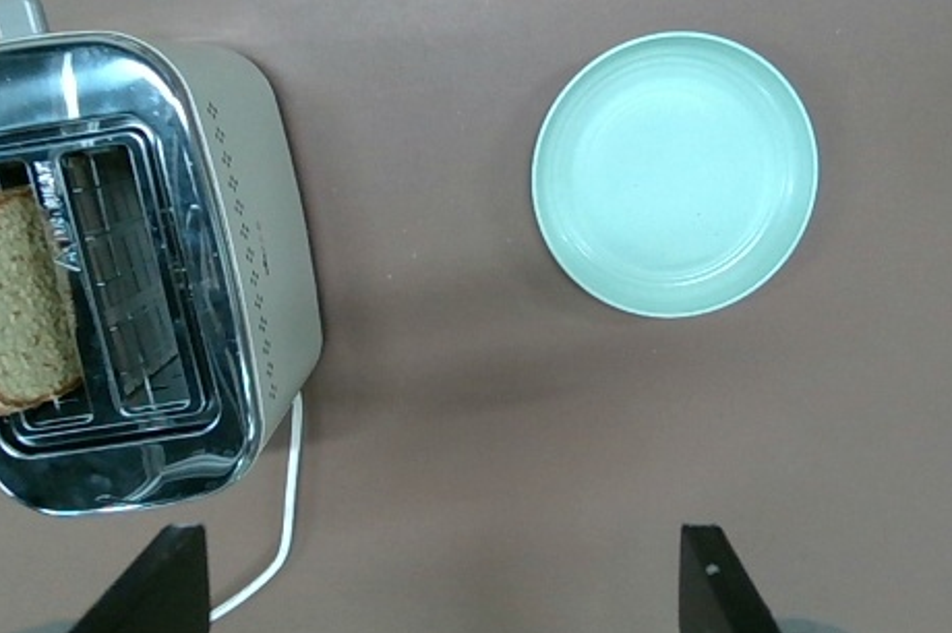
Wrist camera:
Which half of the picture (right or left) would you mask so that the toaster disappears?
Left.
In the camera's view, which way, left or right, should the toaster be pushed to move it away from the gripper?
Left.
